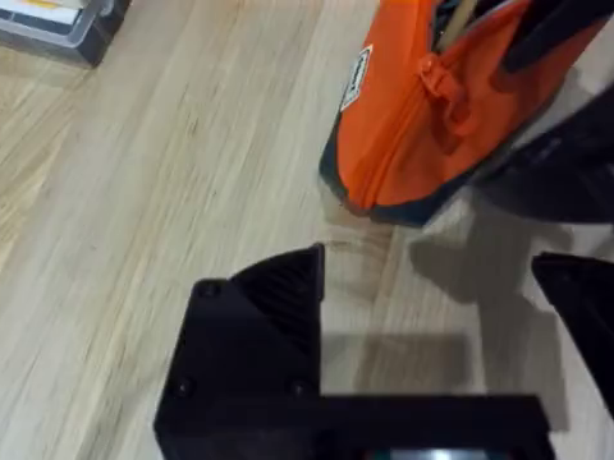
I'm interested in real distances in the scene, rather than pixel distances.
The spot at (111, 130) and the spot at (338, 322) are 20.1 cm apart.
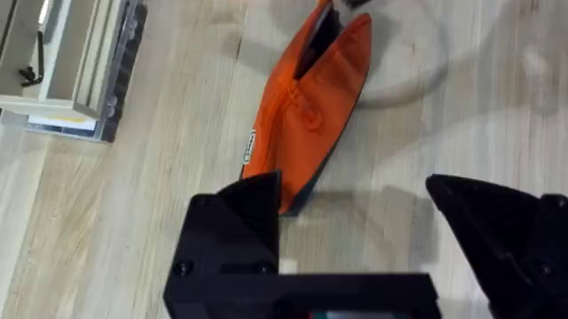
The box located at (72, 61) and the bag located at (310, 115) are 28.0 cm apart.
